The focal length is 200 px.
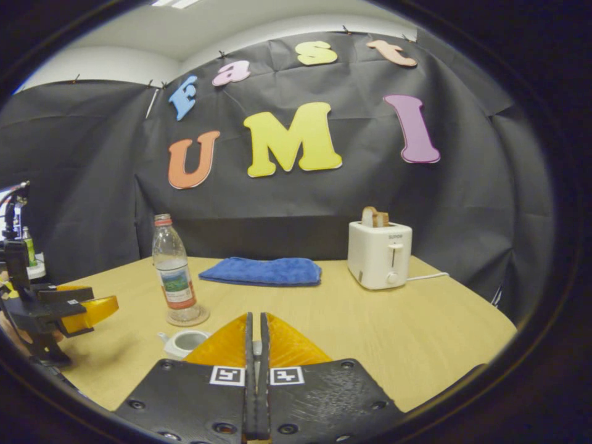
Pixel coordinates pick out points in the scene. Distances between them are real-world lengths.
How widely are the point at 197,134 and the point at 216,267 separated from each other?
2.542ft

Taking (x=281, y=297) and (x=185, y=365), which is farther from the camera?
(x=281, y=297)

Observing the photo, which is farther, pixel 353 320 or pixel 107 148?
pixel 107 148

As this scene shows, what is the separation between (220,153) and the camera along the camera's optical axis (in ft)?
2.72

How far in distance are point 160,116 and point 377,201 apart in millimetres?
1392

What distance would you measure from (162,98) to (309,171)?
125.5 cm

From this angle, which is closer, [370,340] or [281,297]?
[370,340]

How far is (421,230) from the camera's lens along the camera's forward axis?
0.66m

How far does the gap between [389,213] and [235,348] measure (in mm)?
701

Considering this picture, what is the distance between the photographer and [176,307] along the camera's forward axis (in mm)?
298

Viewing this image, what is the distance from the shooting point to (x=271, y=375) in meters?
0.06

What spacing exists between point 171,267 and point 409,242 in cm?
50.9

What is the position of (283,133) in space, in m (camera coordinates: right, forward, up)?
(-0.031, 0.740, 0.399)

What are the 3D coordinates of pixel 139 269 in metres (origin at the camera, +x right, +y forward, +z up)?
(-0.659, 0.652, -0.220)

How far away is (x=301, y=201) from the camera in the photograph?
745 millimetres

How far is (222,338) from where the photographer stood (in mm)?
91

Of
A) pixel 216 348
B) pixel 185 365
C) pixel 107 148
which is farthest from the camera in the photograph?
pixel 107 148

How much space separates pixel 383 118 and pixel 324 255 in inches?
25.19

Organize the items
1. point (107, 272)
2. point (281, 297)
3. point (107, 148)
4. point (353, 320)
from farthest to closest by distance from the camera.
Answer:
point (107, 148)
point (107, 272)
point (281, 297)
point (353, 320)

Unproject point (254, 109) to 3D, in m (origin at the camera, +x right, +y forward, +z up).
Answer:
(-0.150, 0.772, 0.577)

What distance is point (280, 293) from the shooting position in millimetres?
475

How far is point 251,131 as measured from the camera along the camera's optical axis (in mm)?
778

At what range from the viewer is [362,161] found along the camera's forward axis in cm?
66.3
